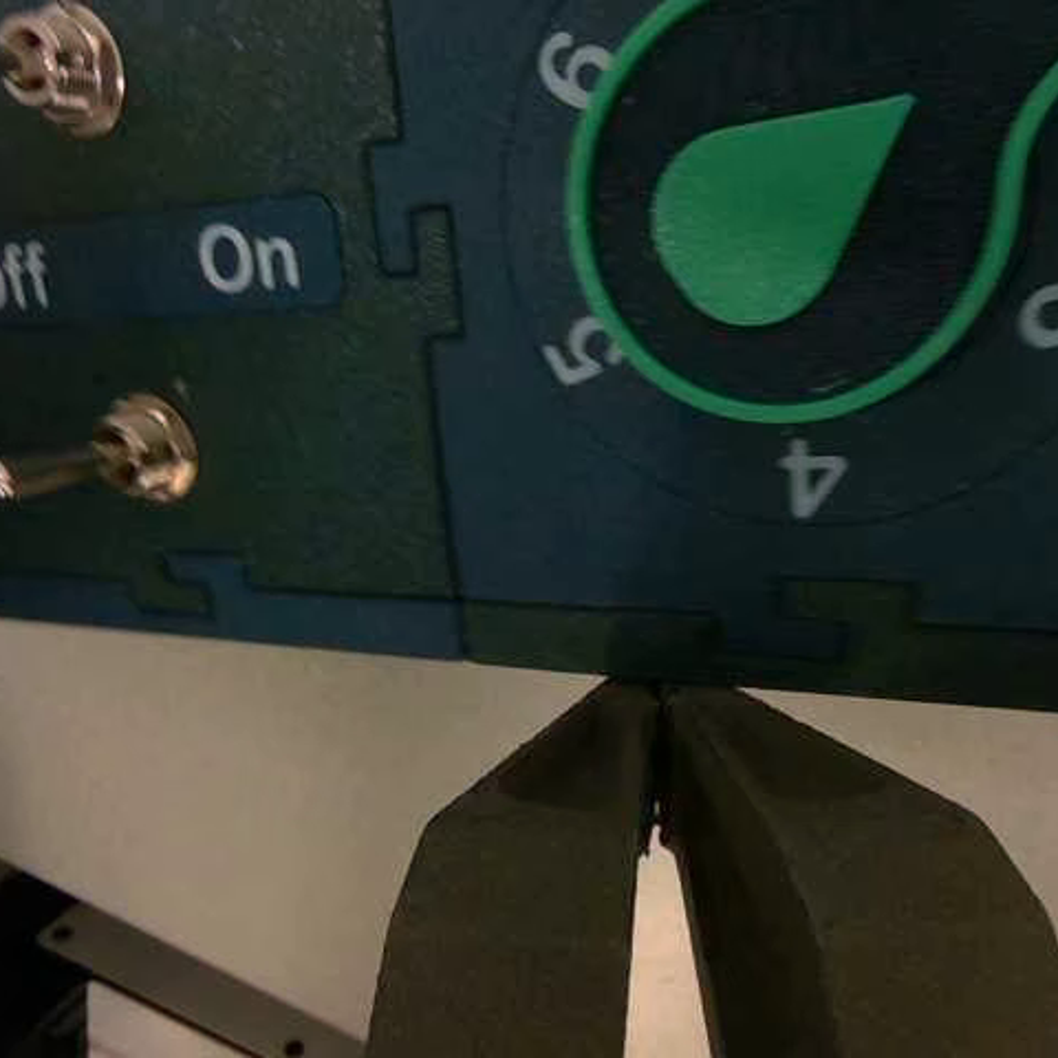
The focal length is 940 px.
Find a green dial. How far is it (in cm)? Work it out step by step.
Pixel: (772, 203)
Edges: (684, 148), (856, 228)
Size in pixels = √((856 - 684)² + (228 - 148)²) = 190 px
Physical size ≈ 2.1 cm
Distance = focal length · physical size / size in pixels = 940 · 2.1 / 190 = 10.4 cm
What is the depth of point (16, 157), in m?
0.13
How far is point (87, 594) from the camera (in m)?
0.16
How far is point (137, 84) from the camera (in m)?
0.12
